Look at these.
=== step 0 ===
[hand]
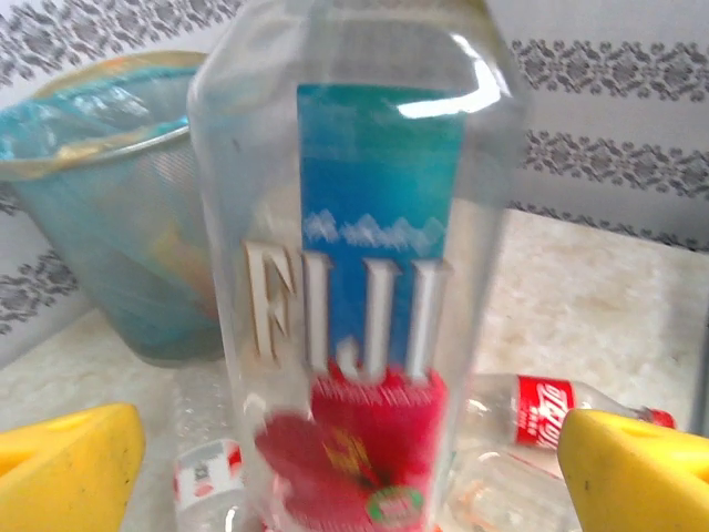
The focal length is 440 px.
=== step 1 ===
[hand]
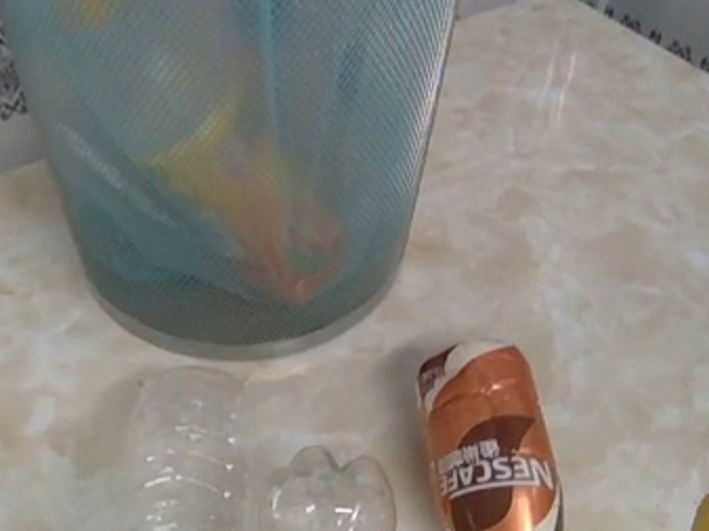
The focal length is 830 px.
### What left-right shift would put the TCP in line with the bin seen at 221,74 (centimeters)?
Left 2.3 cm

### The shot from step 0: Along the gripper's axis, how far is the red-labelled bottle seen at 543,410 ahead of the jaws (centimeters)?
21.1 cm

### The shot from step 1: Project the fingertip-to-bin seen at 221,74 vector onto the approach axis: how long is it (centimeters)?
26.1 cm

